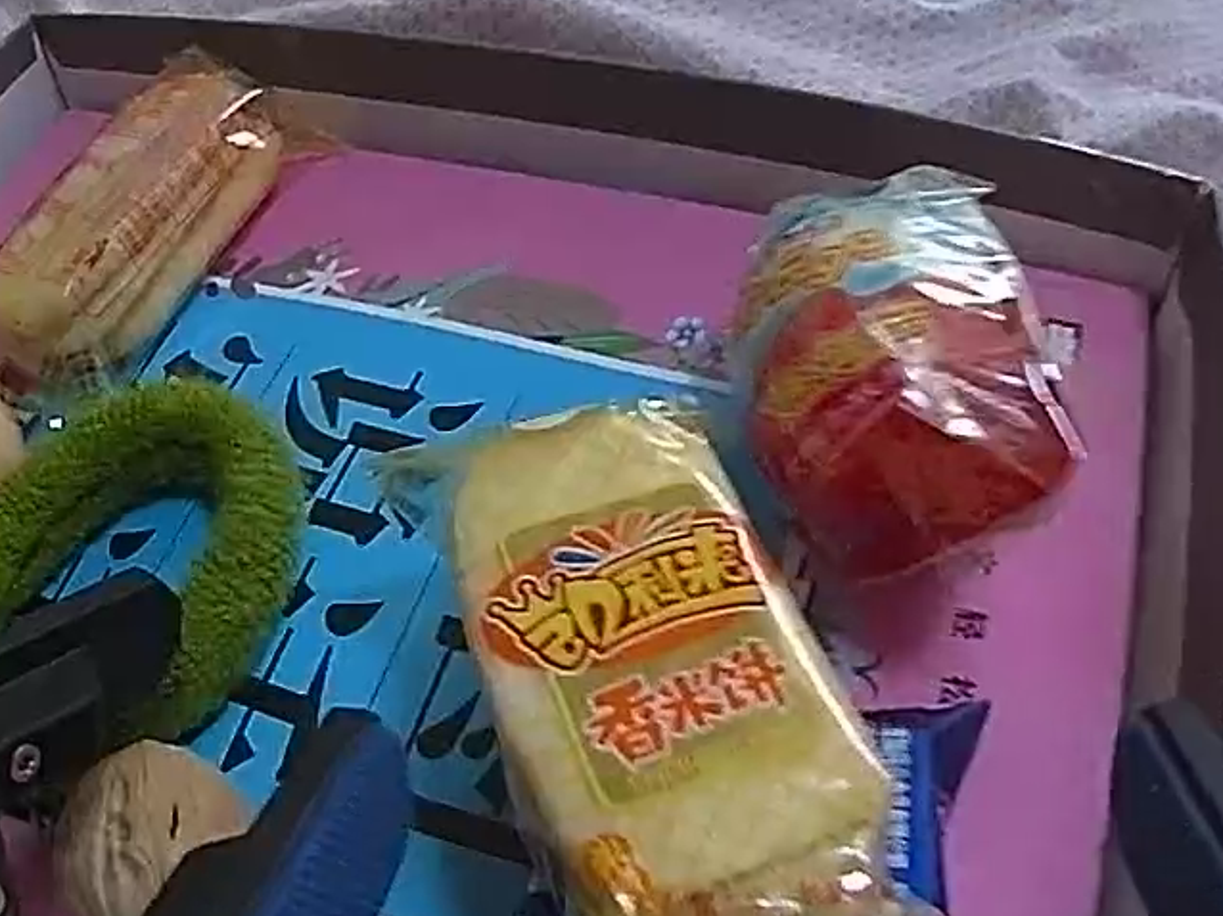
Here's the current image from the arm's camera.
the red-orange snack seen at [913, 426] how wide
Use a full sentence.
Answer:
The span of the red-orange snack seen at [913, 426] from edge to edge is 0.046 m.
